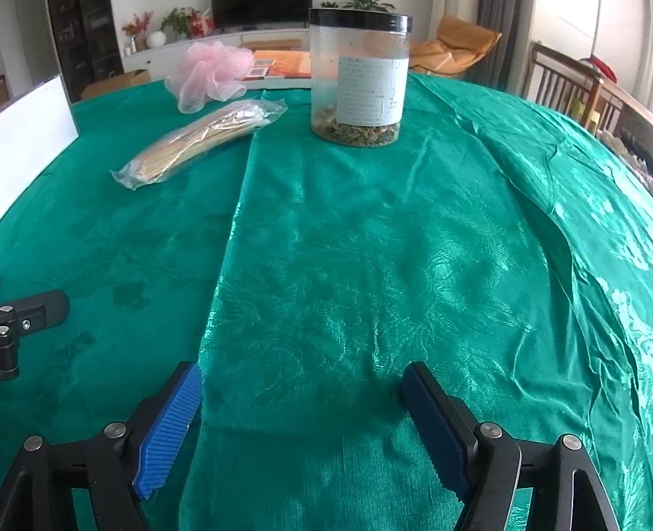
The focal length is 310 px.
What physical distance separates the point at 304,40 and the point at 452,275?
8.841ft

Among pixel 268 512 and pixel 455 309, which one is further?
pixel 455 309

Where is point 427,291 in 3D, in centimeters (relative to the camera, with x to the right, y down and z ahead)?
(4.9, 1.2, 14.5)

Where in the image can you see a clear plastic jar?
(360, 78)

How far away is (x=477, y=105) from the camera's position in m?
0.38

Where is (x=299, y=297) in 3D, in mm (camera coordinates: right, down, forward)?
(-12, 14, 140)

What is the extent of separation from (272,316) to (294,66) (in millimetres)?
388

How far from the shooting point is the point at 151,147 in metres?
0.20

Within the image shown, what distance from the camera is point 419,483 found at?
88 millimetres

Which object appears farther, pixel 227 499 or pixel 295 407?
pixel 295 407

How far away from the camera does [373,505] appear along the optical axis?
8.3cm

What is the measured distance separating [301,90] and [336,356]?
0.35 metres

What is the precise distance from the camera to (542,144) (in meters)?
0.32

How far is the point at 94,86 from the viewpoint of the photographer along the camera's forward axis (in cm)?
186.6

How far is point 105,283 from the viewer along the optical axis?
14.3cm

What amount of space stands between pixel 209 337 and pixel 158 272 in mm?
55

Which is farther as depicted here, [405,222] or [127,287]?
[405,222]

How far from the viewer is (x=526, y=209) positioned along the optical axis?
7.87 inches
